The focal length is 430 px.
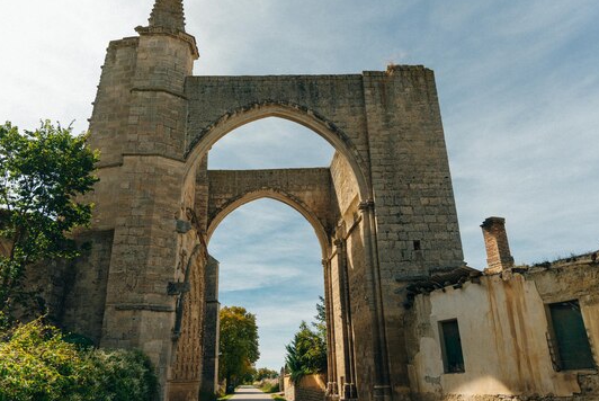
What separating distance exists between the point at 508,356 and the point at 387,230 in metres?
4.18

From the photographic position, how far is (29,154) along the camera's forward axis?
849 centimetres

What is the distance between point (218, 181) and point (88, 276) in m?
8.13

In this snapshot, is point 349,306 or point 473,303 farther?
point 349,306

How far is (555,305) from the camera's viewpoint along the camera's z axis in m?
6.36

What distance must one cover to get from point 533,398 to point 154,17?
1231 centimetres

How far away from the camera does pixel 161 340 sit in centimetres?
930

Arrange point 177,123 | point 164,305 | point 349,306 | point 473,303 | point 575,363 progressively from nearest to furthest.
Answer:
1. point 575,363
2. point 473,303
3. point 164,305
4. point 177,123
5. point 349,306

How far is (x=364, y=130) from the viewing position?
38.2 ft

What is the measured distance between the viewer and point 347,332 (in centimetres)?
1355

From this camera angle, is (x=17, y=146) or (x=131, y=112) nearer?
(x=17, y=146)

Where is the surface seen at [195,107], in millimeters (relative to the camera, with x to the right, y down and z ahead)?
(-2805, -2506, 11606)

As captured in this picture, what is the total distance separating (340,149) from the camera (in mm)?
11575

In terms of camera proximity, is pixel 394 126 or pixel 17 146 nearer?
pixel 17 146

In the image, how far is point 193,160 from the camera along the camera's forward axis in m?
11.2

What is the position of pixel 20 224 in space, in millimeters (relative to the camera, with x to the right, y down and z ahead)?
(-5449, 471, 8393)

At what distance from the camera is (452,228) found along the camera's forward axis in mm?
10665

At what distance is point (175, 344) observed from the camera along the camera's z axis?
999cm

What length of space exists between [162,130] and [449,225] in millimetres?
7560

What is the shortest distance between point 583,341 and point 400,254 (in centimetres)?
464

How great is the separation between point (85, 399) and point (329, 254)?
12468 mm

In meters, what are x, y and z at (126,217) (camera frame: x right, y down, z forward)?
(-4.02, 0.40, 10.02)

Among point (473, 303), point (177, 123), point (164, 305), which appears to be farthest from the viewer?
point (177, 123)
